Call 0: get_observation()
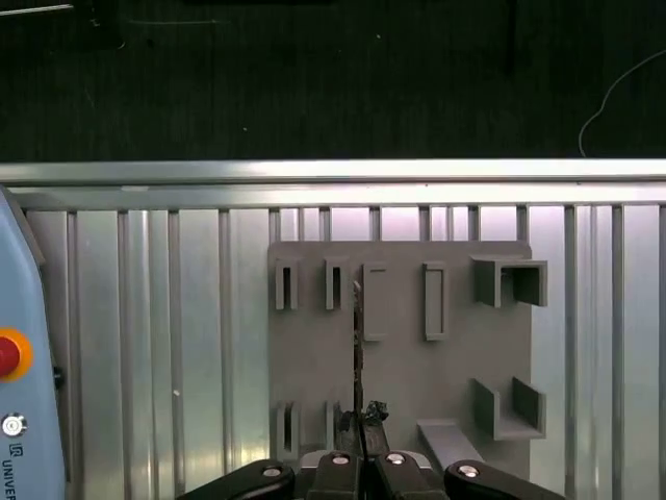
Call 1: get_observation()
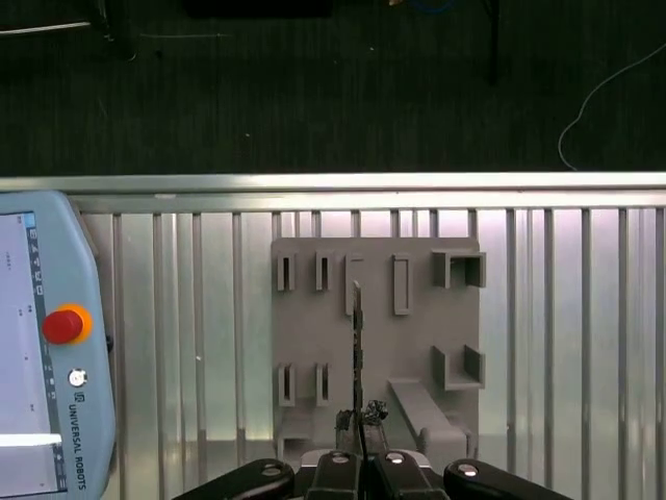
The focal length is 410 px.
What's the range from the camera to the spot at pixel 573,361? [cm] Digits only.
42.5
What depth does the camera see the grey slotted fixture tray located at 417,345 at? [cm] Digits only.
40.9
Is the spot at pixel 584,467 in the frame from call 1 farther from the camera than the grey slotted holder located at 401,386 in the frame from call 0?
yes
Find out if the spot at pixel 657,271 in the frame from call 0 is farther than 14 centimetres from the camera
yes
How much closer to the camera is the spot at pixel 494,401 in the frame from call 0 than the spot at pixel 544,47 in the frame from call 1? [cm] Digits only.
95.4
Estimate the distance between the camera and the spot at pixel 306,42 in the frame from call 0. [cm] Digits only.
112.4
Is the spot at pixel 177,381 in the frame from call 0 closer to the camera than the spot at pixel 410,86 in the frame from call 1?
yes
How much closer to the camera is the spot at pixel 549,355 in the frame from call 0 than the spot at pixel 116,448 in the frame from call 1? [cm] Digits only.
7.9
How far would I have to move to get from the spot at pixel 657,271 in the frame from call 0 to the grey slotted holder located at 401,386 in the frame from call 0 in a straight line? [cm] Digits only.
23.2
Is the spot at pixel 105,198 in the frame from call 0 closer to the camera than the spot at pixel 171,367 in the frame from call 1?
yes
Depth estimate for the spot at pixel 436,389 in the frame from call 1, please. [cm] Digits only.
41.1
